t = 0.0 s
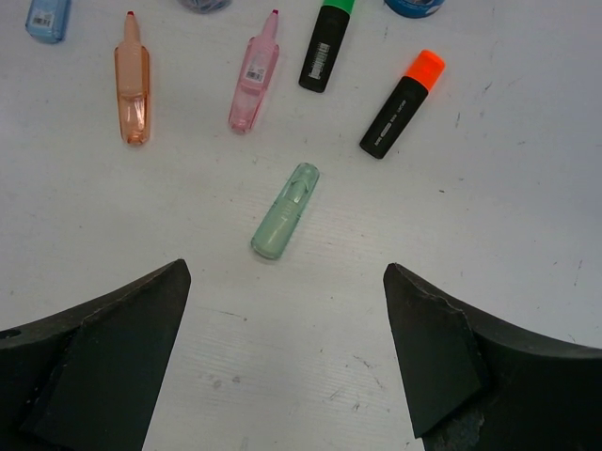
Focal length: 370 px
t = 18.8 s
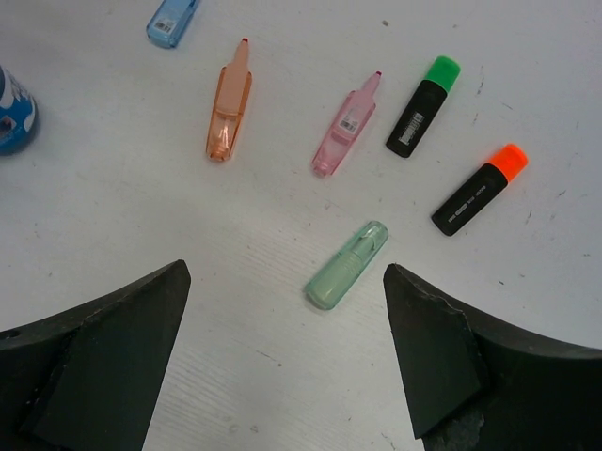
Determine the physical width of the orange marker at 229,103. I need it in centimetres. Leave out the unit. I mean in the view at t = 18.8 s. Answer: 2.6
